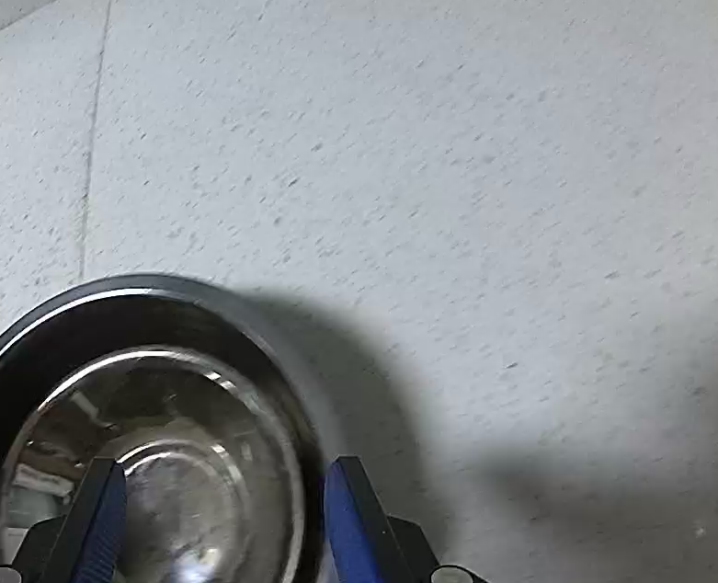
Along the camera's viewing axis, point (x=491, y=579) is 17 cm out.
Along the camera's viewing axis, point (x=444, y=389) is 21 cm out.
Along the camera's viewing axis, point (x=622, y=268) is 22 cm out.
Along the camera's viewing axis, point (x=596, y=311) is 21 cm out.
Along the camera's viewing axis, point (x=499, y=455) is 19 cm out.
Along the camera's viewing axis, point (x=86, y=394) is 19 cm out.
